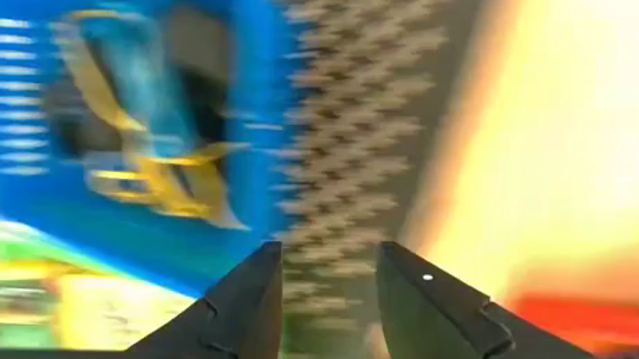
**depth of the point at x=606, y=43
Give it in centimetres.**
26.3 cm

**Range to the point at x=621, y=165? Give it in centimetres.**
27.6 cm

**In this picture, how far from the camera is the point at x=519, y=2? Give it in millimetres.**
275 mm

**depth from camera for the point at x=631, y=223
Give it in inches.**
11.1 in

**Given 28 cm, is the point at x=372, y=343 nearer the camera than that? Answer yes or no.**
No

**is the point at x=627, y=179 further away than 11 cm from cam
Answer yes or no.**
Yes

